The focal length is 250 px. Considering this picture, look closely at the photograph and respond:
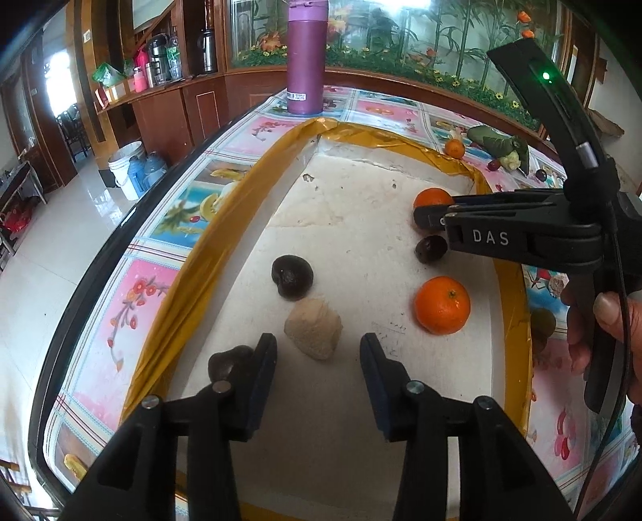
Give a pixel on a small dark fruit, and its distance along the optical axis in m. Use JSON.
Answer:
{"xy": [430, 249], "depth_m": 0.160}

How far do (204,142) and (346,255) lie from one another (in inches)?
9.71

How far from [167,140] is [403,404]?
1615 millimetres

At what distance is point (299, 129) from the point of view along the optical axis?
191 mm

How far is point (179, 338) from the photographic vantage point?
102mm

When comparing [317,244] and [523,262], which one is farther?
[317,244]

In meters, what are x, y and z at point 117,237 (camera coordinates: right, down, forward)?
(-0.185, -0.036, 0.171)

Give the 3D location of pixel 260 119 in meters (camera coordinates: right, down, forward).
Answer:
(-0.087, -0.241, 0.316)

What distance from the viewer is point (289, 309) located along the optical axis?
14.4 centimetres

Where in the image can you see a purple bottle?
(305, 60)

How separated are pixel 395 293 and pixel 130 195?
1.866 metres

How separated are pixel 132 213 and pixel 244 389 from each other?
0.221 metres

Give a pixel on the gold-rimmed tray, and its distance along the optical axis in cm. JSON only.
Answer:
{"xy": [225, 225], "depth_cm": 12.9}

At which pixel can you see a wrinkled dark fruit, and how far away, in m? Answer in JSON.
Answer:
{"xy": [227, 361], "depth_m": 0.104}

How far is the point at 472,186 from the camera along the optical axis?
0.668ft

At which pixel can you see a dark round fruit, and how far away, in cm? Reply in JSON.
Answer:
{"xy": [292, 277], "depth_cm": 13.6}

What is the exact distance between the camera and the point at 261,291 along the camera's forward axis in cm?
15.0

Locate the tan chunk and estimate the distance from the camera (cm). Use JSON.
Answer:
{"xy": [313, 329], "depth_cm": 11.5}

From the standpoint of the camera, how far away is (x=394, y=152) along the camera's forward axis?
220 millimetres

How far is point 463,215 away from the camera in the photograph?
98mm

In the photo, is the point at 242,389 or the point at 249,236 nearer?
the point at 242,389

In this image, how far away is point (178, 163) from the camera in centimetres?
23.7

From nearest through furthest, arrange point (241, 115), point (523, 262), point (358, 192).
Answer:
1. point (523, 262)
2. point (358, 192)
3. point (241, 115)
